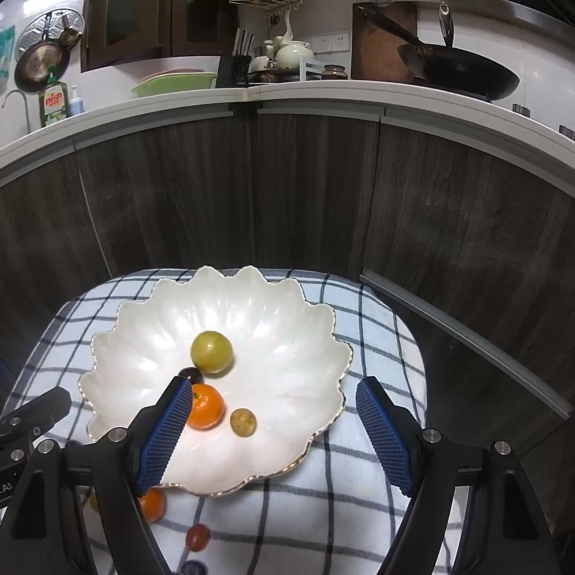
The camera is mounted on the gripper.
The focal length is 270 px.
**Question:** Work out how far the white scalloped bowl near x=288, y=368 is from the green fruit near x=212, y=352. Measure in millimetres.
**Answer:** 89 mm

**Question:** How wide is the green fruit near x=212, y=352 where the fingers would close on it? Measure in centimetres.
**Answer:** 4.6 cm

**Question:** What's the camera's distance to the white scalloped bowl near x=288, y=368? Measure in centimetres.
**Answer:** 31.0 cm

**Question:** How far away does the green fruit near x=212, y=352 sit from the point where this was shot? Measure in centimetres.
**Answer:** 28.4 cm

